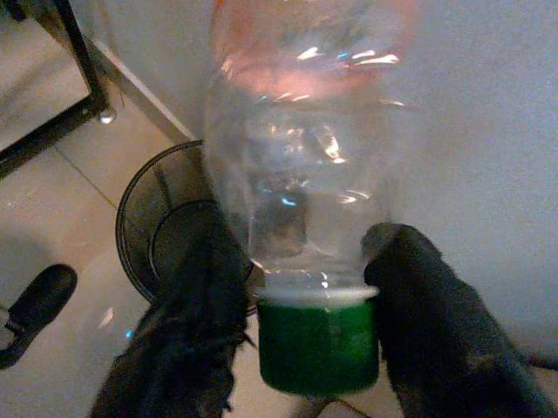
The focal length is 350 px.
Question: Depth-wise, point (109, 177) or point (516, 124): which comes first?
Answer: point (516, 124)

Question: please estimate depth for the bin seen at (157, 235)
No need to be exact. Write numbers in words.
Answer: sixty-nine centimetres

Question: What distance is point (345, 293) from the camera at? No need to be exact. Write numbers in words.
Answer: seven centimetres

Question: Along the viewing direction, how far away is point (53, 168)? No need to be exact. Write numbers in words.
Answer: sixty-eight centimetres

Question: What's the as-the-crow-flies distance from point (109, 177) to the bin seen at (157, 235)? No need to be exact. Write numbers in words.
Answer: fifteen centimetres

